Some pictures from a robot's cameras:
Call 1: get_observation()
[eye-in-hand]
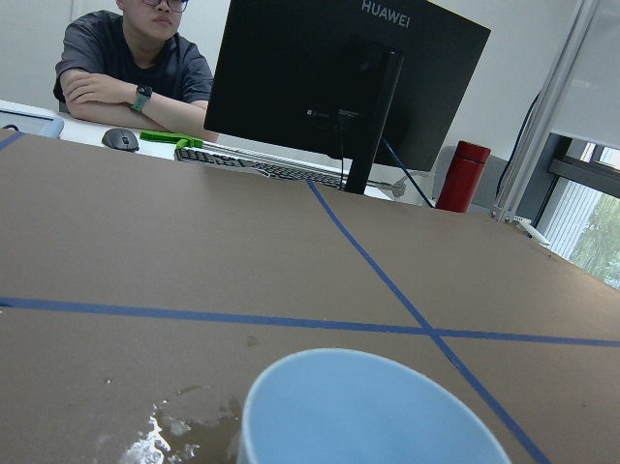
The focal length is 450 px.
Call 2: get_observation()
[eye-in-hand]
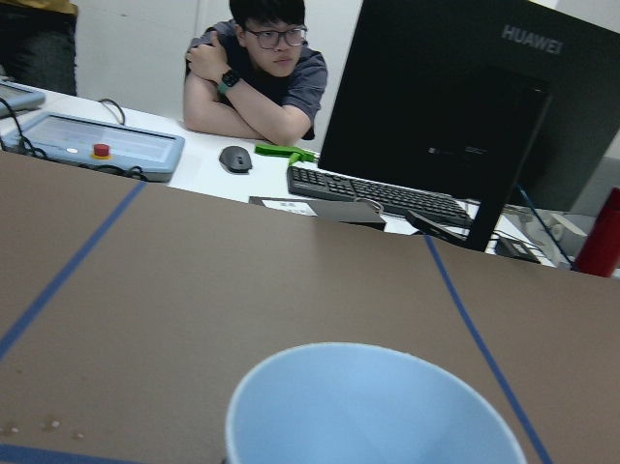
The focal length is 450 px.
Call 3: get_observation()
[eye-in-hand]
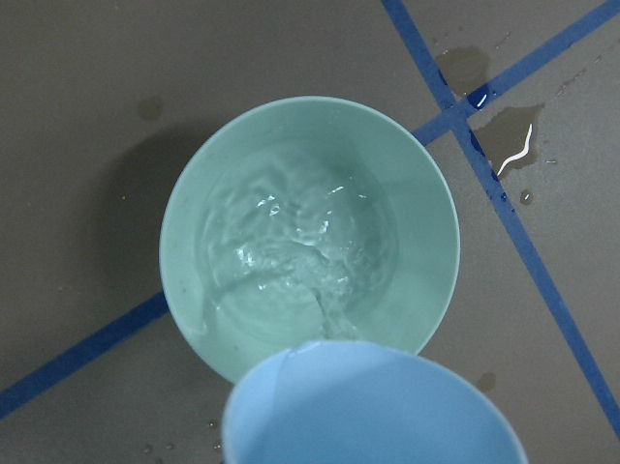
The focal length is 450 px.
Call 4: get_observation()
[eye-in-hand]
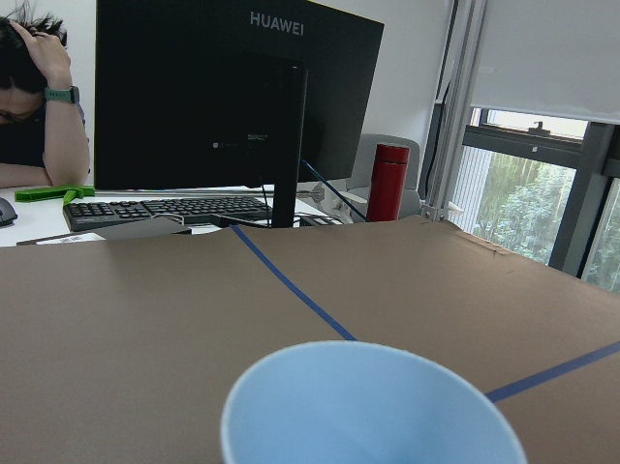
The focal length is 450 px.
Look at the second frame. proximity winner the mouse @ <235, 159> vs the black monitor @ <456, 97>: the black monitor
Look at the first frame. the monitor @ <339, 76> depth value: 79.6 cm
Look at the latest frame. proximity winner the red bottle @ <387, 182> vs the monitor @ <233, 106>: the monitor
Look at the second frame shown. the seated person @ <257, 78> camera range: 109.9 cm
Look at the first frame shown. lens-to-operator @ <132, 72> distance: 118.5 cm
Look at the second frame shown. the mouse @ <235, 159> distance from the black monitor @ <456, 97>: 48.5 cm
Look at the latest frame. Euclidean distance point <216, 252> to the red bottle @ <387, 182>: 39.4 cm
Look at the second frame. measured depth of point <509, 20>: 66.8 cm
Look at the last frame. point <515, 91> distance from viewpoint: 188.9 cm
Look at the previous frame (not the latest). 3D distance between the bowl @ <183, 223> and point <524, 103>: 19.2 cm
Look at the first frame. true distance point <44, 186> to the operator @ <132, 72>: 85.9 cm
